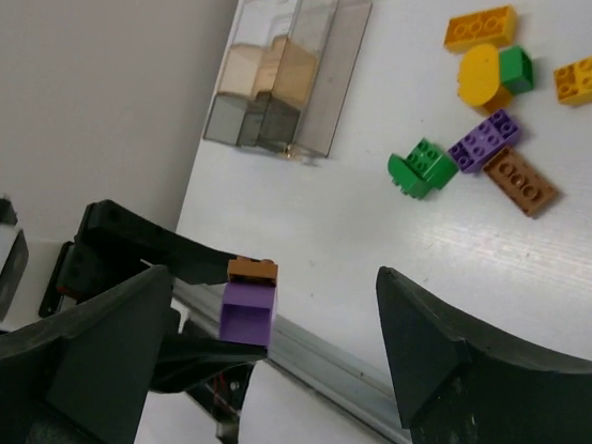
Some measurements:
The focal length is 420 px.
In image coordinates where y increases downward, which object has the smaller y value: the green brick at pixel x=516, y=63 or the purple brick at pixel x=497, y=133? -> the green brick
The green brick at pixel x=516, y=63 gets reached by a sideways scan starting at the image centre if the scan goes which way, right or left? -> right
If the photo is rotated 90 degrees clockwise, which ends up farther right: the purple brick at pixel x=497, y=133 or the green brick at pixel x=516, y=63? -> the green brick
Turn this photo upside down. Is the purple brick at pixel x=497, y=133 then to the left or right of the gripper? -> left
